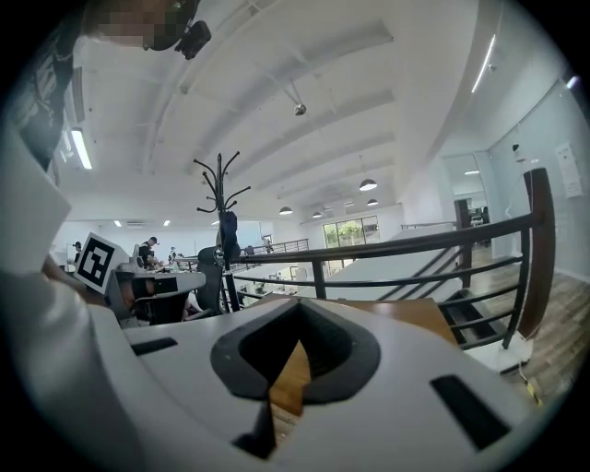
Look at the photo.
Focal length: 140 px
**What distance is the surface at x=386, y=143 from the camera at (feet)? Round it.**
11

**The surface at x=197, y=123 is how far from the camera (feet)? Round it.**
7

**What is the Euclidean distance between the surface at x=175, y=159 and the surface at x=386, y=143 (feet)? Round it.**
21

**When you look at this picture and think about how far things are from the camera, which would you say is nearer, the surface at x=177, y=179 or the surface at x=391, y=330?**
surface at x=391, y=330

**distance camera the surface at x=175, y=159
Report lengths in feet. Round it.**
10

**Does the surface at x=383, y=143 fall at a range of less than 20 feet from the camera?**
yes

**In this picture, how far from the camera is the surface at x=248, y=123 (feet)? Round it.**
9

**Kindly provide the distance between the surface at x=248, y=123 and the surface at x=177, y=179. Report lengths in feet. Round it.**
10

